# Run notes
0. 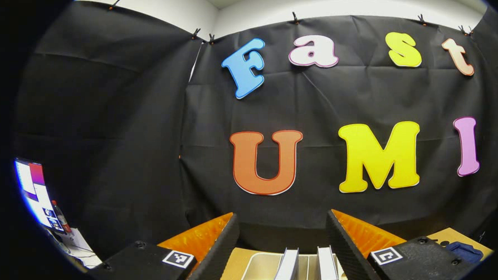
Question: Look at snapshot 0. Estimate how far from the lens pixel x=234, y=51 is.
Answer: Approximately 84.5cm

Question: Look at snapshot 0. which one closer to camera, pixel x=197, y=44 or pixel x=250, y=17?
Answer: Pixel x=197, y=44

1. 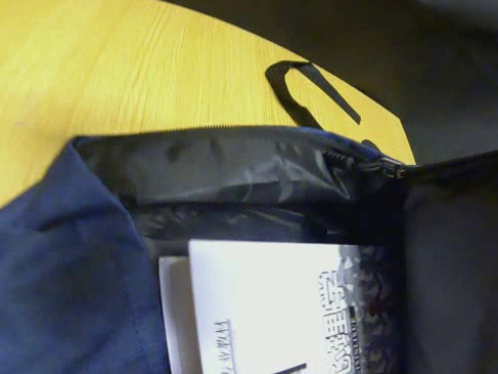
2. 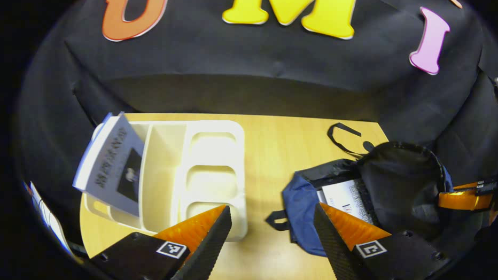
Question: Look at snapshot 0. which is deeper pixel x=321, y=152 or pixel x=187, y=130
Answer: Pixel x=187, y=130

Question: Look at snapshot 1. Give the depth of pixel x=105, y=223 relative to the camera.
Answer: Approximately 13.6cm

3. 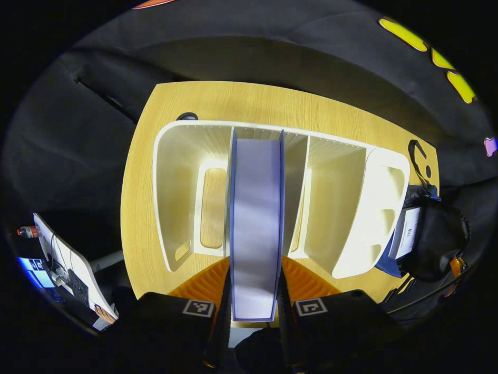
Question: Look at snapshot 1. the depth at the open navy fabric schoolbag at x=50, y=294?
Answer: Approximately 11.4cm

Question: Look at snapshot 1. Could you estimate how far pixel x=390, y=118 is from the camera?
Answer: Approximately 49.7cm

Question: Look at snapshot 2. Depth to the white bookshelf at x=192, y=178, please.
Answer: Approximately 24.3cm

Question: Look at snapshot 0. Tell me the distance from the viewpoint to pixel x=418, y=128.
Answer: Approximately 44.5cm

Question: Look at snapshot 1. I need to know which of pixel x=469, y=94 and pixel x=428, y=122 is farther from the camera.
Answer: Pixel x=428, y=122

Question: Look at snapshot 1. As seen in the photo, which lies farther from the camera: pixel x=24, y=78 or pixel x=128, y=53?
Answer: Pixel x=128, y=53

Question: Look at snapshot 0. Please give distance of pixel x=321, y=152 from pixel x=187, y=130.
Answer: Approximately 57.1cm

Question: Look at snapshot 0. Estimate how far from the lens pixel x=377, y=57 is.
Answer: Approximately 54.6cm

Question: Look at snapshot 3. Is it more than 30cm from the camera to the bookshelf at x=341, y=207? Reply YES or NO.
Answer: NO

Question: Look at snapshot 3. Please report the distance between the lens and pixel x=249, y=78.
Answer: Approximately 32.7cm

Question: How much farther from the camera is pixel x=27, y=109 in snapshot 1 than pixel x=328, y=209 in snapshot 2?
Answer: 5.1cm

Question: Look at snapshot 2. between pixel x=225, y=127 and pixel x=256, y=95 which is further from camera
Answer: Pixel x=256, y=95

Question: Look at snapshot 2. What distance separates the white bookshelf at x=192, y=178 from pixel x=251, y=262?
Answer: Approximately 27.3cm

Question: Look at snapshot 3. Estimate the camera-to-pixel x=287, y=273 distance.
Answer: Approximately 10.3cm

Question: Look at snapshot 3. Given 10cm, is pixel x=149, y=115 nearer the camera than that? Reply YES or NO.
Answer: NO

